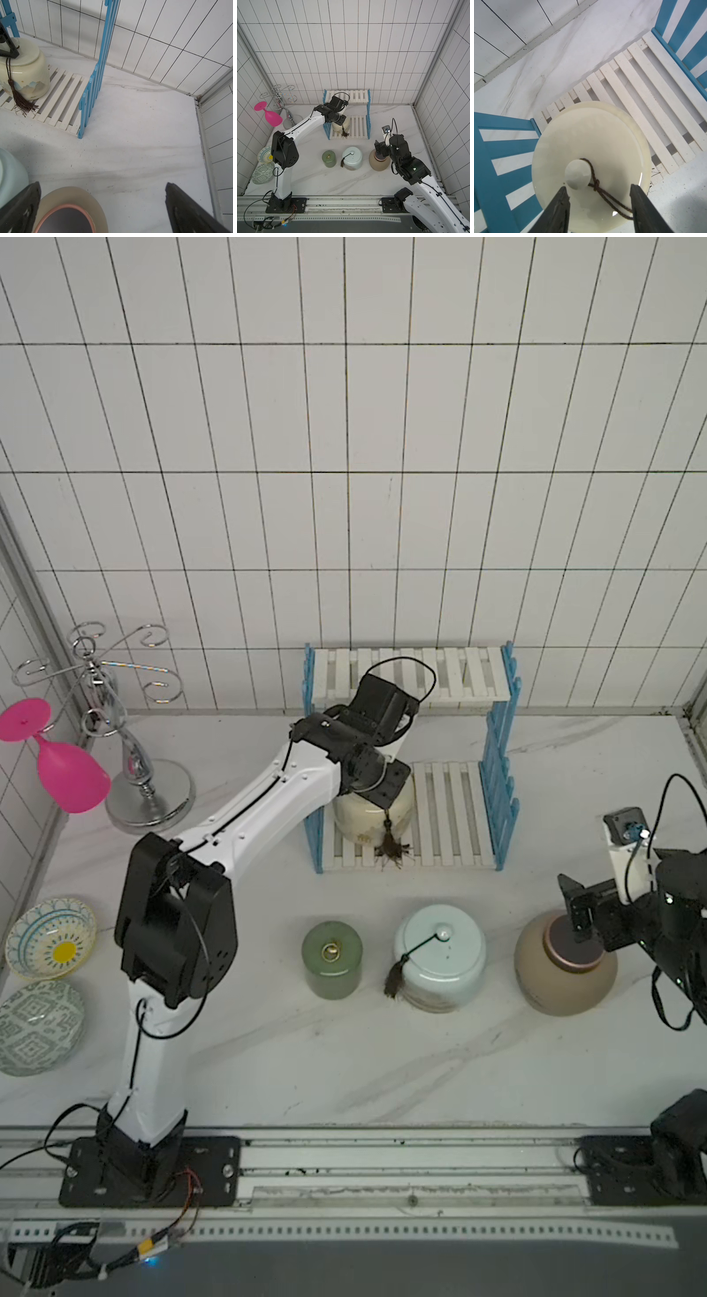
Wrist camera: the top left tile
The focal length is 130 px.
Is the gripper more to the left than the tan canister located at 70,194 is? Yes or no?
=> no
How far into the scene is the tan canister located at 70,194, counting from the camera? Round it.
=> 19 centimeters
